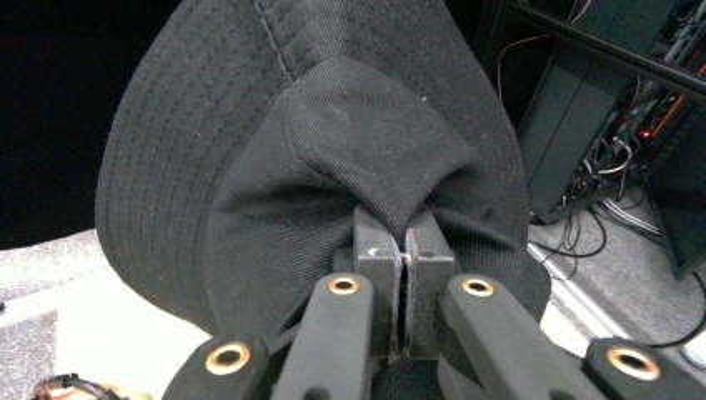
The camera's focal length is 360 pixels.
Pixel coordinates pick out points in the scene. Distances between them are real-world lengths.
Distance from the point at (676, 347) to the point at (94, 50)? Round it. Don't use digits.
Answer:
one hundred ninety centimetres
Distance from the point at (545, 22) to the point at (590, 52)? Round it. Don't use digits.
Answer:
sixteen centimetres
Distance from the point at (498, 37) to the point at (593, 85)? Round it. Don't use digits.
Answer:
thirty-four centimetres
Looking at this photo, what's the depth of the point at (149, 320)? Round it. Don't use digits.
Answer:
forty-seven centimetres
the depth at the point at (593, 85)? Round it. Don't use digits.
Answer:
one hundred fourteen centimetres
